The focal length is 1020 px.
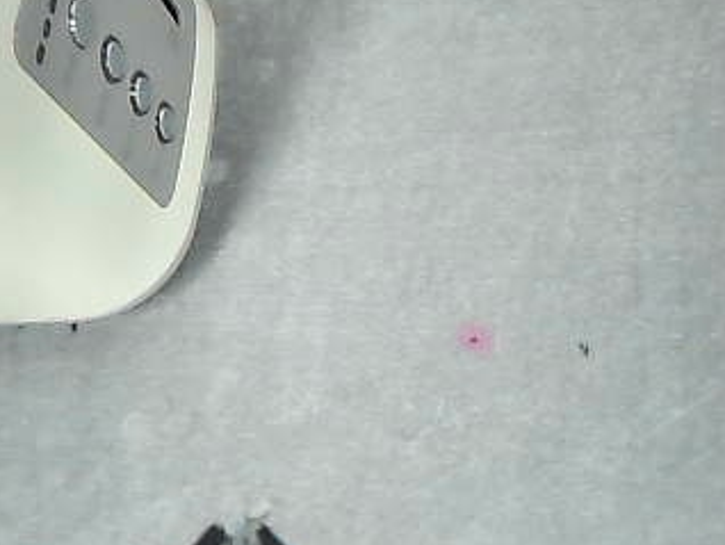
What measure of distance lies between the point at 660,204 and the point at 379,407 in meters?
0.119

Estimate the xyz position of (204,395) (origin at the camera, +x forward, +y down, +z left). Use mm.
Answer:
(381, 46, 59)

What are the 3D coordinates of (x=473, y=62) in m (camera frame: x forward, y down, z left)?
(0.404, -0.079, -0.041)

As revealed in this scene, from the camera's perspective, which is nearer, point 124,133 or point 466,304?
point 124,133

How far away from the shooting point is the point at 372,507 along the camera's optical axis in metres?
0.355

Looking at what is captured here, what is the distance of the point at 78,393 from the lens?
39.1 centimetres

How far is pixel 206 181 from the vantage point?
411 millimetres

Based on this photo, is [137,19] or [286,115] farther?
[286,115]

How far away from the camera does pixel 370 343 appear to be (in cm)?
37.5

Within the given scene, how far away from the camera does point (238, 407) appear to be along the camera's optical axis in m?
0.377

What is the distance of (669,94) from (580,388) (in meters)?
0.111

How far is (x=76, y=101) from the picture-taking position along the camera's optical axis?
0.950 ft

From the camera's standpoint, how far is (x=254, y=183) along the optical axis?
40.6cm

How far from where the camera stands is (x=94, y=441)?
384 mm

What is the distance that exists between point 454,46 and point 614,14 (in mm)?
58

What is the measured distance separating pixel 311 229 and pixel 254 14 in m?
0.100

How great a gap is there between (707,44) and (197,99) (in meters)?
0.182

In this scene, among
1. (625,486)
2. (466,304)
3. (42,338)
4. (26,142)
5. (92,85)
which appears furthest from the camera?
(42,338)

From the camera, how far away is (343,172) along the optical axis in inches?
15.73

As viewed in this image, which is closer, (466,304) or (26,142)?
(26,142)

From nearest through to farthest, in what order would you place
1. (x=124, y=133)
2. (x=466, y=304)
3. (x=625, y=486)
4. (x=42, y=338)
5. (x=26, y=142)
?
1. (x=26, y=142)
2. (x=124, y=133)
3. (x=625, y=486)
4. (x=466, y=304)
5. (x=42, y=338)

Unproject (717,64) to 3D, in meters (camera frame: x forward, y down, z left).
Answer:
(0.383, -0.072, -0.123)

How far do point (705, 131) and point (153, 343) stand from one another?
0.698 ft
